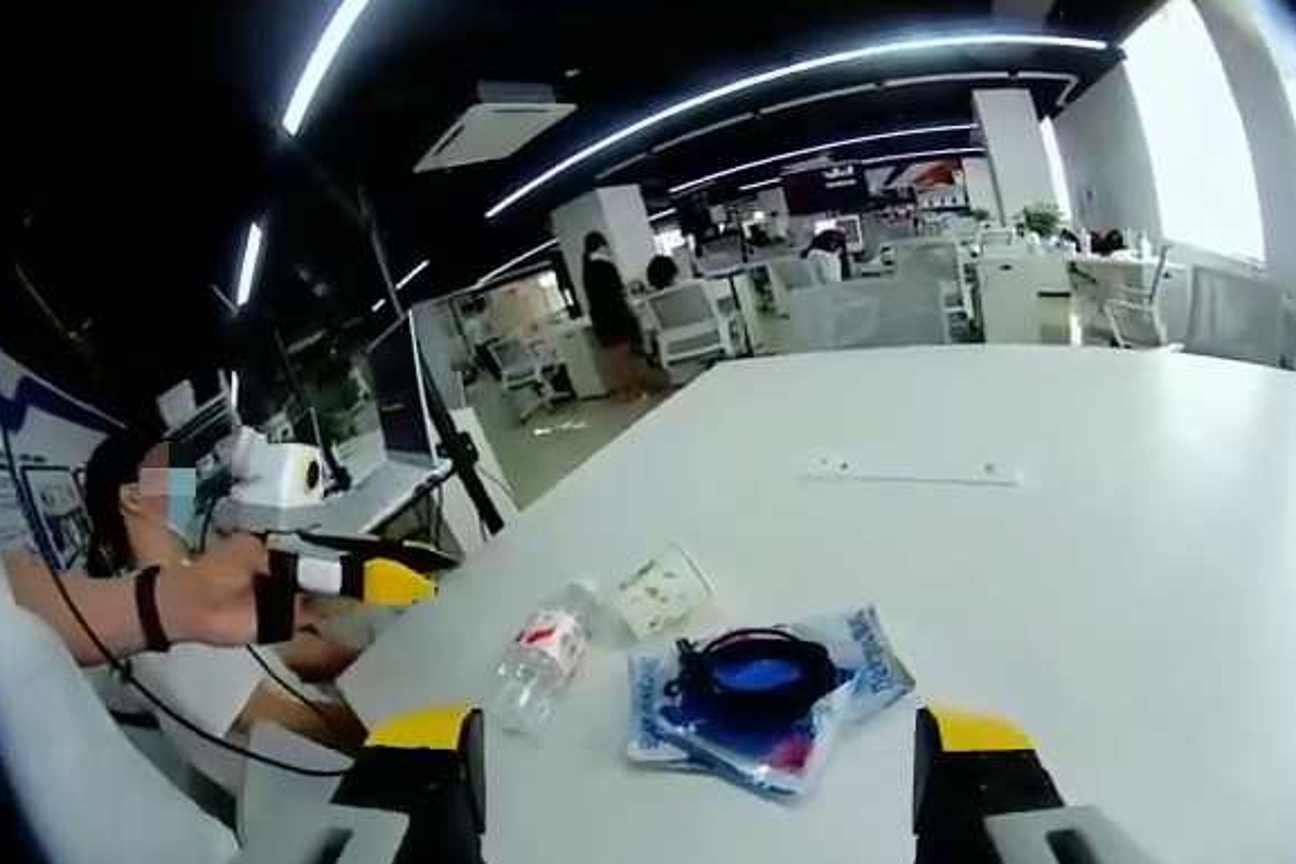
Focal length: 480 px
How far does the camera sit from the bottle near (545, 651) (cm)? It's roughly 39.9 centimetres from the lens.
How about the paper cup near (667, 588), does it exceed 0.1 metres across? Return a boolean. False
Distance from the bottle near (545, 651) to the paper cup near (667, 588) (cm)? Looks like 12.6 centimetres.
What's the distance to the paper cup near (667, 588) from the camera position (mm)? Depth: 427 millimetres.
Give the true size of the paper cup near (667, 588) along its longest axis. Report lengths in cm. Around 8.3 centimetres long.
